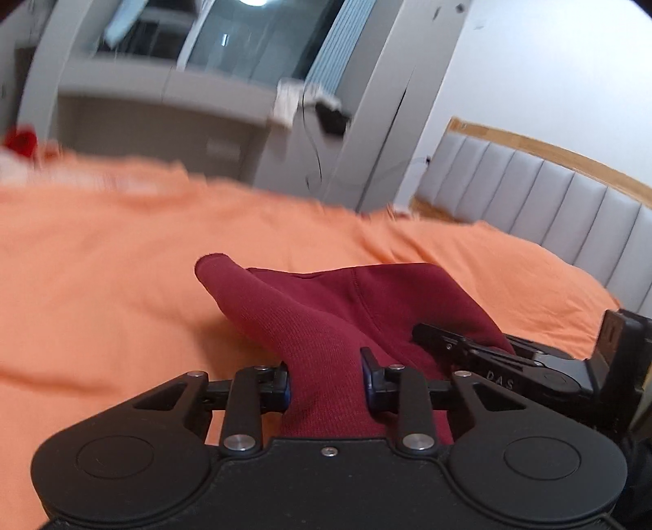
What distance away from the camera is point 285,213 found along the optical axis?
61.6cm

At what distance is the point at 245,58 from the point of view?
1860 millimetres

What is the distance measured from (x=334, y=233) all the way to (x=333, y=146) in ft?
4.350

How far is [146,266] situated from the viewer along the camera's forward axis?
0.950 feet

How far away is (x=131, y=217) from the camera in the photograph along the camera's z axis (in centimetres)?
37.1

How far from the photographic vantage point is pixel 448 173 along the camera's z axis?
54.46 inches

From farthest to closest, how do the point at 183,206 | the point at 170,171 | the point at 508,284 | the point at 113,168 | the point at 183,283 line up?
the point at 170,171
the point at 113,168
the point at 508,284
the point at 183,206
the point at 183,283

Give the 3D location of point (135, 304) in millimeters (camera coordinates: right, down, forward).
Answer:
(-184, 19, 238)

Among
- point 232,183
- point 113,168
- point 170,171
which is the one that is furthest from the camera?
point 232,183

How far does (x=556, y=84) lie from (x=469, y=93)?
640mm

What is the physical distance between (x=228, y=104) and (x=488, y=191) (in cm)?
137.8

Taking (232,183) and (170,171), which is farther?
(232,183)

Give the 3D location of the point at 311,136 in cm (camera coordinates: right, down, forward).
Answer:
(-13.7, -85.8, 163.1)

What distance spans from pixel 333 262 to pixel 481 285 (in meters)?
0.303

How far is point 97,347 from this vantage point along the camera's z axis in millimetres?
175

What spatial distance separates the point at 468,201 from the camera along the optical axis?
1.276 meters

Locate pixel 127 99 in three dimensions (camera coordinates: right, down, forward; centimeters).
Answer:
(-134.2, -119.1, 135.2)

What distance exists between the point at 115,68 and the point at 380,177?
179.7 centimetres

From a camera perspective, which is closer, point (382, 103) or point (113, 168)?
point (113, 168)

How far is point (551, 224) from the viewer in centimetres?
92.4

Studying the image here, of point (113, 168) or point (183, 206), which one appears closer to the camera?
point (183, 206)

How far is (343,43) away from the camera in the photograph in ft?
5.707

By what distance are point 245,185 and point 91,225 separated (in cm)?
158.3
